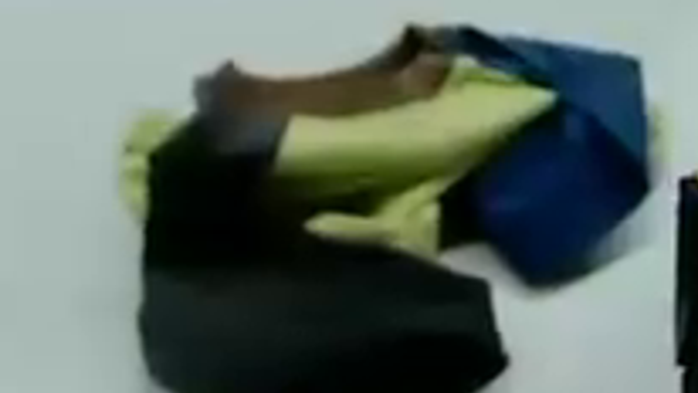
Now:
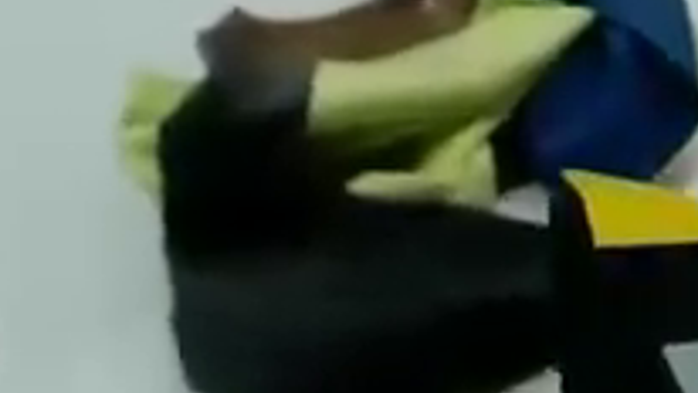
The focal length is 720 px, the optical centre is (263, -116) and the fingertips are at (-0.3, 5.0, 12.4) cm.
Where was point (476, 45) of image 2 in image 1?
[440, 114]
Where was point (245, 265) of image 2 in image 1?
[215, 286]
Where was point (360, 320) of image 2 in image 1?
[316, 342]
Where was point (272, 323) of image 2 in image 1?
[236, 339]
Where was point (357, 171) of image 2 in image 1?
[317, 212]
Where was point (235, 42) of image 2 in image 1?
[225, 91]
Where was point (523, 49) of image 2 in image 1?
[484, 121]
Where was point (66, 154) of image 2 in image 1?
[60, 174]
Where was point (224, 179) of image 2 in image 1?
[200, 208]
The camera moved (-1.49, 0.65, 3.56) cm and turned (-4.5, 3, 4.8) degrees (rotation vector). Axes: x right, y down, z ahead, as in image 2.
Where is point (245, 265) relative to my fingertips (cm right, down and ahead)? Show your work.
In image 1: (215, 286)
Lens distortion: too large to triangulate
Depth ≈ 19.4 cm
Right of the camera ≈ -0.5 cm
Down from the camera ≈ 11.4 cm
From the fingertips = (right, down, depth) − fingertips = (-0.5, 11.4, 19.4) − (-0.3, 5.0, 12.4) = (-0.2, 6.4, 7.0) cm
If I closed now, would that point be between the fingertips? no
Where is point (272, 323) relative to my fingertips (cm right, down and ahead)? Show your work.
In image 1: (236, 339)
Lens distortion: too large to triangulate
Depth ≈ 17.3 cm
Right of the camera ≈ 0.3 cm
Down from the camera ≈ 12.2 cm
From the fingertips = (right, down, depth) − fingertips = (0.3, 12.2, 17.3) − (-0.3, 5.0, 12.4) = (0.6, 7.2, 4.9) cm
If I closed now, would that point be between the fingertips? no
